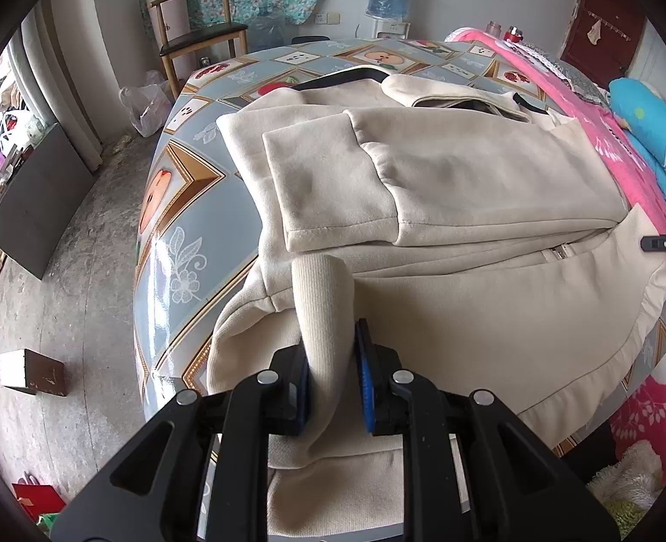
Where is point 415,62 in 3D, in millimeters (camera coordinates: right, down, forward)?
(143, -362, 339)

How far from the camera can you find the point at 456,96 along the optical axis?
0.213m

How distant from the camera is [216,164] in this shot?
0.195 m

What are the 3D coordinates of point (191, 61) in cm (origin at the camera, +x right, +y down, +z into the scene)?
(-87.2, -126.1, 105.6)

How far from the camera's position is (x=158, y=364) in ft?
0.426

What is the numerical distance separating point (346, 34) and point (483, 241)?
1985 millimetres

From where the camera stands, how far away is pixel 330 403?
85 mm

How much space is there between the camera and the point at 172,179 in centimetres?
19.5

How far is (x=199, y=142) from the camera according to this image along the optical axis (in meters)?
0.213

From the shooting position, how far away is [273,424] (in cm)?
6.4

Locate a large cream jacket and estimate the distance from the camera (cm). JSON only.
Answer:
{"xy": [454, 213], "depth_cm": 15.1}

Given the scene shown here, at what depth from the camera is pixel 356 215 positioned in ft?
0.478

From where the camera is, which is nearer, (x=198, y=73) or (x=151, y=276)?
(x=151, y=276)

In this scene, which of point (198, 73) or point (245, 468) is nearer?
point (245, 468)

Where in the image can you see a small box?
[32, 372]

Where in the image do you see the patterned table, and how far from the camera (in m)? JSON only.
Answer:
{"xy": [178, 229], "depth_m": 0.167}

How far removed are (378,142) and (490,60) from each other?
529 mm

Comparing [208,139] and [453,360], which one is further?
[208,139]

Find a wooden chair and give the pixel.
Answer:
(200, 40)

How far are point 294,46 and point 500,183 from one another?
441mm

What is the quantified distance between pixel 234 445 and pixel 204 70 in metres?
0.522
